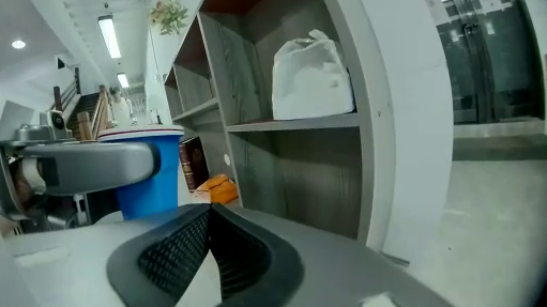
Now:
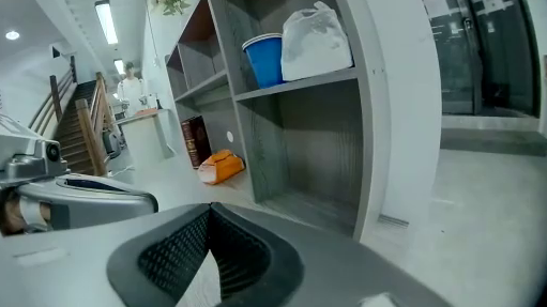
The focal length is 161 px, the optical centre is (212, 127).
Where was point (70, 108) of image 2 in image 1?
[72, 120]
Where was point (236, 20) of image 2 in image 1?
[228, 44]
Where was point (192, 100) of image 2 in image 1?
[189, 120]
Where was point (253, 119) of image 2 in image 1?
[246, 150]
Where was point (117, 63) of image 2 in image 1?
[120, 77]
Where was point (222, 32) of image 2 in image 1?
[213, 57]
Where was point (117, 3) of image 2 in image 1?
[120, 19]
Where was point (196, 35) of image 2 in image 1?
[192, 56]
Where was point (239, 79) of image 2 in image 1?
[231, 108]
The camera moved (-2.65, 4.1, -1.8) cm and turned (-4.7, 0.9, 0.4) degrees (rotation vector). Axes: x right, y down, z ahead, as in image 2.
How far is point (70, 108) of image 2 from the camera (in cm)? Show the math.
In image 1: (72, 120)
Lens distortion: too large to triangulate
Depth by eye ≈ 309.1 cm
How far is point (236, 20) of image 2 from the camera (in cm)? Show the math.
In image 1: (228, 44)
Lens distortion: too large to triangulate
Depth by eye ≈ 35.4 cm
